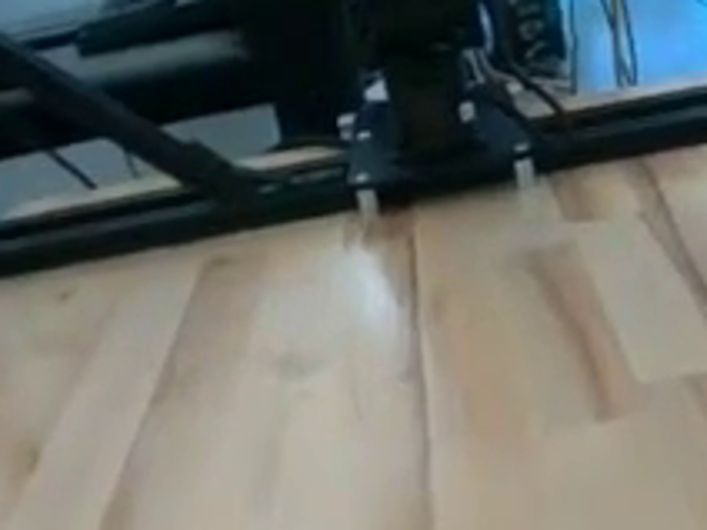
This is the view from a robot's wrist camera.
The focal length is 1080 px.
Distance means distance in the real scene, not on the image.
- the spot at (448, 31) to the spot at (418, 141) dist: 0.07 m
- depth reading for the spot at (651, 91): 0.80 m
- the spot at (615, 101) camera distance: 0.78 m
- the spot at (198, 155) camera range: 0.74 m
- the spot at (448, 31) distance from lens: 0.71 m
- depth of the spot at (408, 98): 0.73 m
